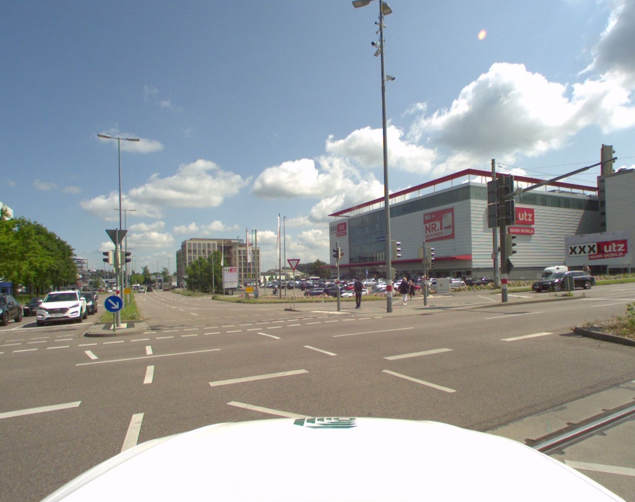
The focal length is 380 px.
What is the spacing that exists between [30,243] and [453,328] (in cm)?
6406

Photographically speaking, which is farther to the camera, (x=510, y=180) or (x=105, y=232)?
(x=510, y=180)

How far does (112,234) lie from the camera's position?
52.9 ft

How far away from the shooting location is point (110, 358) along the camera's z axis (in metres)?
8.48

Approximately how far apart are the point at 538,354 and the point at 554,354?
0.95 feet

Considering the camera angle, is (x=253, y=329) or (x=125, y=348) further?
(x=253, y=329)

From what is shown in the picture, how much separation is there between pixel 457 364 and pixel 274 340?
5069mm

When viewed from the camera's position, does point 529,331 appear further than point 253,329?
No

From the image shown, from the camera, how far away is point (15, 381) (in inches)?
255

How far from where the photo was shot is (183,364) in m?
7.20

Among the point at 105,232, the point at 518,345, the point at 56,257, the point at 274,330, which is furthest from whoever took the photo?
the point at 56,257

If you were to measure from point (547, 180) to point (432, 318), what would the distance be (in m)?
8.65

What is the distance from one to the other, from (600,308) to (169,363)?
47.3 feet

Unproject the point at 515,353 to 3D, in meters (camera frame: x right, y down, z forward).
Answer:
(3.49, 1.80, 6.59)

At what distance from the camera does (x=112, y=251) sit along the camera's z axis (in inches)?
629

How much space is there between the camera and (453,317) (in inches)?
508

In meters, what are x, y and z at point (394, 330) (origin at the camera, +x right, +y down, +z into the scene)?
(2.17, 2.24, 10.58)

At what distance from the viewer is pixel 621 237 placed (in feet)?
157

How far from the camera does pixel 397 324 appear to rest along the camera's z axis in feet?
39.2

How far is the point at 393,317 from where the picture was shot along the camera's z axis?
46.0 ft

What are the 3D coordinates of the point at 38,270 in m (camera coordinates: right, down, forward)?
(-47.65, 3.33, 65.03)

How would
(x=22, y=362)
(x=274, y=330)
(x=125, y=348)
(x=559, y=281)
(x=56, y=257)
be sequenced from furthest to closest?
(x=56, y=257) > (x=559, y=281) > (x=274, y=330) > (x=125, y=348) > (x=22, y=362)

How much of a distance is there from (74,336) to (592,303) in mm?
19903
